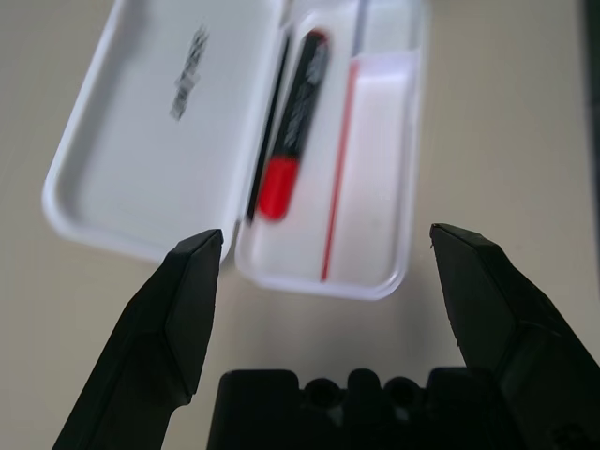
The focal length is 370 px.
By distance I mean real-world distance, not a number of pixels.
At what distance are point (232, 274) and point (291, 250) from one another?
34 millimetres

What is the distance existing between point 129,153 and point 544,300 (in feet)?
0.54

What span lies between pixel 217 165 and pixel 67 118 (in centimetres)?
17.4

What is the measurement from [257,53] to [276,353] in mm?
178

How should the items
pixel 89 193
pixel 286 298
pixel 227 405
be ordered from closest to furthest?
pixel 227 405 < pixel 89 193 < pixel 286 298

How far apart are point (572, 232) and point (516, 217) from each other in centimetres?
2.4

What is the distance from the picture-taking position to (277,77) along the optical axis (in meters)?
0.23

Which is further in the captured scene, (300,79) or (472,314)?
(300,79)

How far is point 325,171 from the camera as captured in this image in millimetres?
208

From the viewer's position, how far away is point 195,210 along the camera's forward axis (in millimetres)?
186

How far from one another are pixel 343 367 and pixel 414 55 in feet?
0.60

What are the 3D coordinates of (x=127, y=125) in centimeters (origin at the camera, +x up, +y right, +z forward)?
(4.6, -7.8, 16.7)

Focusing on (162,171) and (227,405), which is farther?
(162,171)

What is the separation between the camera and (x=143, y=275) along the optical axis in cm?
22.0

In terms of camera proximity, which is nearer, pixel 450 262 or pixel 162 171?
pixel 450 262

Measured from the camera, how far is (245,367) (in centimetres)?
18.5

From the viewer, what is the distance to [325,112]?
0.725 ft

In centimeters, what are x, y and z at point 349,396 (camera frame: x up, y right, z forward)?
(-2.8, 0.8, 6.1)

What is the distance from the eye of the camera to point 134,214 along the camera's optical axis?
0.16 meters

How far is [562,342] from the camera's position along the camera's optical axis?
0.07 meters

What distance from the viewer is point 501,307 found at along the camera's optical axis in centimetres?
8.1

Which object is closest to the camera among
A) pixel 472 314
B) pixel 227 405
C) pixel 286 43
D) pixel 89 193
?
pixel 227 405

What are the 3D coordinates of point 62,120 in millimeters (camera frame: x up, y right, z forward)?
(85, -188, 290)
